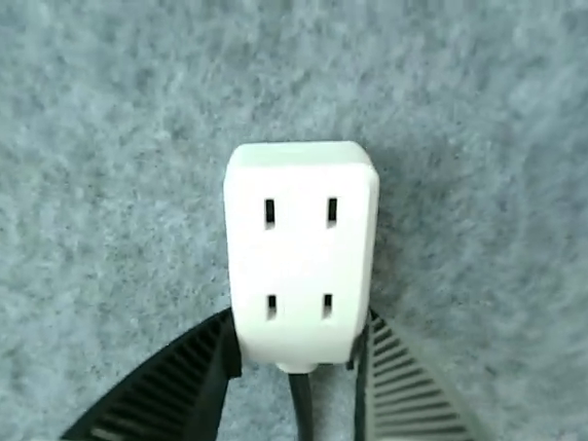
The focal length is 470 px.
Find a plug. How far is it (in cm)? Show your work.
Position in the image: (300, 199)
Opposite edges: (228, 257), (371, 257)
Apparent size = 371 − 228 = 143 px
Real size ≈ 3.2 cm
Depth = focal length × real size ÷ apparent size = 470 × 3.2 ÷ 143 = 10.5 cm
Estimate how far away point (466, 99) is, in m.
0.107
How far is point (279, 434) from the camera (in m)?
0.151
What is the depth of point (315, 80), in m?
0.106
